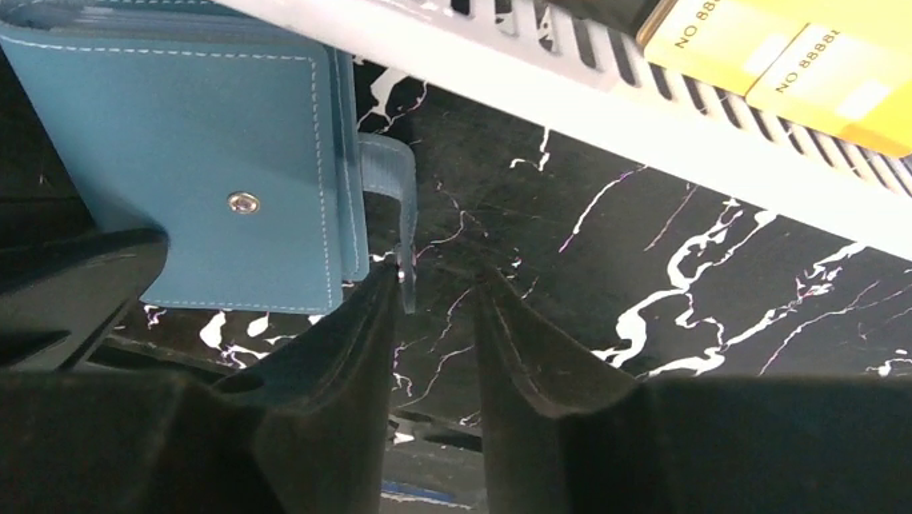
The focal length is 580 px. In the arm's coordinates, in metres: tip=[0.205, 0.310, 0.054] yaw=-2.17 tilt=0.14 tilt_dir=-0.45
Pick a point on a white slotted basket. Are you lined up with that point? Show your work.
White slotted basket: at (642, 112)
Where the gripper would land: (435, 180)
Error right in the image ~ 0.041 m
Error up in the image ~ 0.052 m
Image right, in the arm's axes = (cos(yaw), sin(yaw)) = (cos(-2.17), sin(-2.17)) = (-0.564, -0.826)
Image up, in the arm's axes = (-sin(yaw), cos(yaw)) = (0.826, -0.564)
Move = error right * image right + error up * image up = 0.041 * (-0.564, -0.826) + 0.052 * (0.826, -0.564) = (0.020, -0.063) m
New position = tip + move = (0.205, 0.310) + (0.020, -0.063) = (0.225, 0.247) m
Length of the move = sqrt(0.020**2 + (-0.063)**2) = 0.066 m
Lined up (within 0.02 m)? 0.066 >= 0.02, so no
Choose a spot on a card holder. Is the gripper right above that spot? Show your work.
Card holder: at (194, 100)
Where the gripper would land: (435, 180)
Error right in the image ~ -0.056 m
Error up in the image ~ 0.042 m
Image right, in the arm's axes = (cos(yaw), sin(yaw)) = (cos(-2.17), sin(-2.17)) = (-0.564, -0.826)
Image up, in the arm's axes = (-sin(yaw), cos(yaw)) = (0.826, -0.564)
Move = error right * image right + error up * image up = -0.056 * (-0.564, -0.826) + 0.042 * (0.826, -0.564) = (0.066, 0.023) m
New position = tip + move = (0.205, 0.310) + (0.066, 0.023) = (0.271, 0.333) m
Length of the move = sqrt(0.066**2 + 0.023**2) = 0.070 m
Lined up (within 0.02 m)? 0.070 >= 0.02, so no
